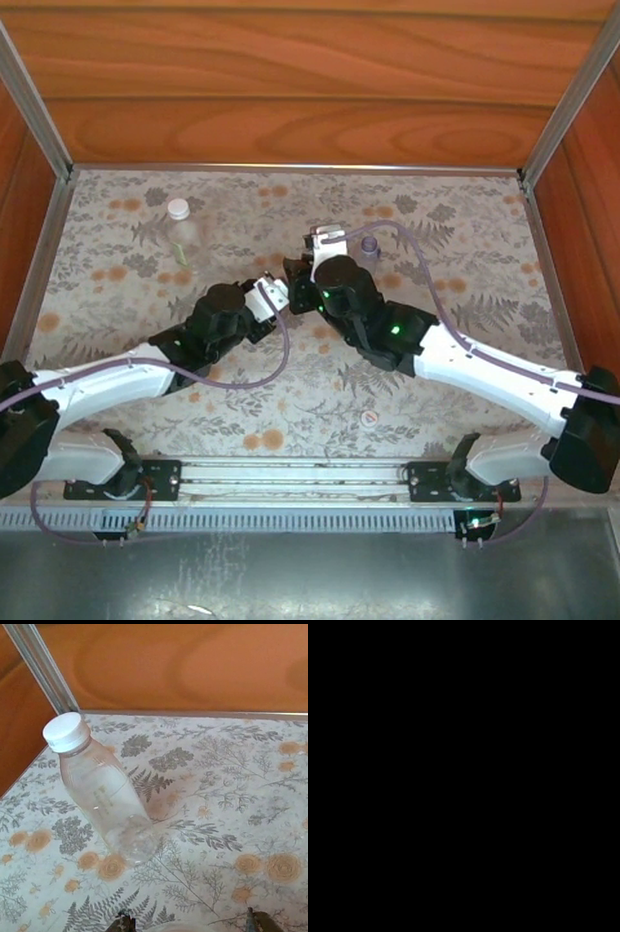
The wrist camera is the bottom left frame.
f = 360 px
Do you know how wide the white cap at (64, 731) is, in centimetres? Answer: roughly 3.9 cm
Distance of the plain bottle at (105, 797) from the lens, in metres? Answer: Estimated at 0.368 m.
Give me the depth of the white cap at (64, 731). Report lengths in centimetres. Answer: It's 31.4 cm away.
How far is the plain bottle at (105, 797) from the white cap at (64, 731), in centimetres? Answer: Straight line: 8.3 cm.
